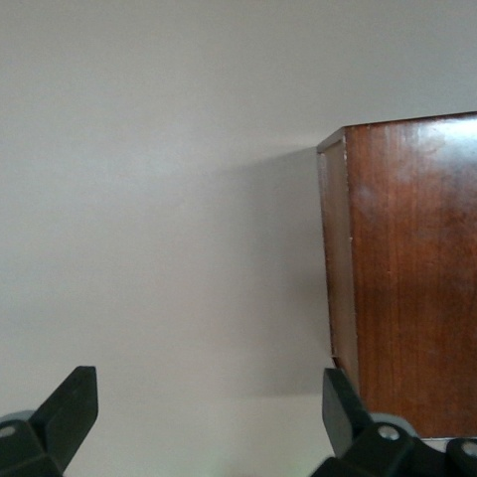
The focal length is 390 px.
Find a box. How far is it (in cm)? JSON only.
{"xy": [449, 269], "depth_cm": 38.7}
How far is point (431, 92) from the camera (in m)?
0.555
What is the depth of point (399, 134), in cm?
37.1
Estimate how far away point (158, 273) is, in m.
0.632
